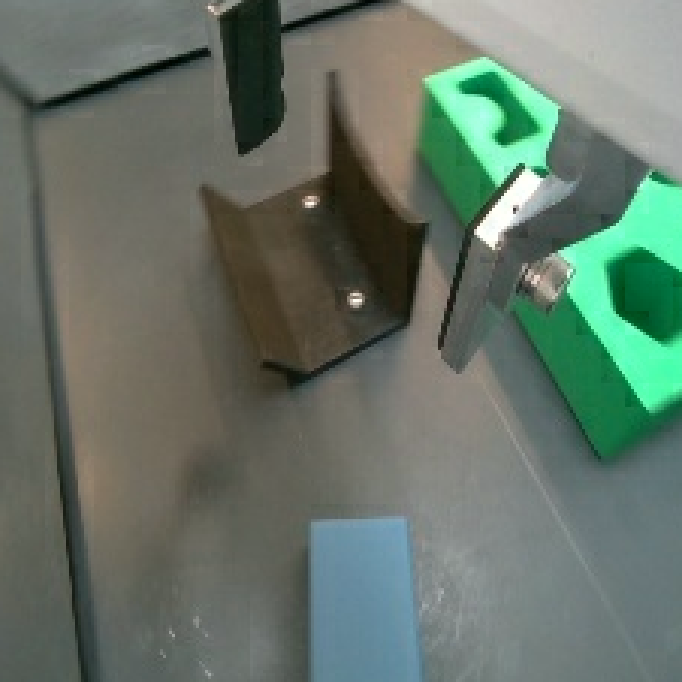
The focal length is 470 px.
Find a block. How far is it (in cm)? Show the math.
Pixel: (363, 586)
Endpoints: (312, 608), (414, 608)
Size in pixels = 414 - 312 = 102 px
True size: about 4.7 cm
Depth = focal length * true size / size in pixels = 470 * 4.7 / 102 = 21.7 cm
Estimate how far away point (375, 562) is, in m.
0.22
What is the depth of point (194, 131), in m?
0.41
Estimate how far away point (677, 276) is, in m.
0.28
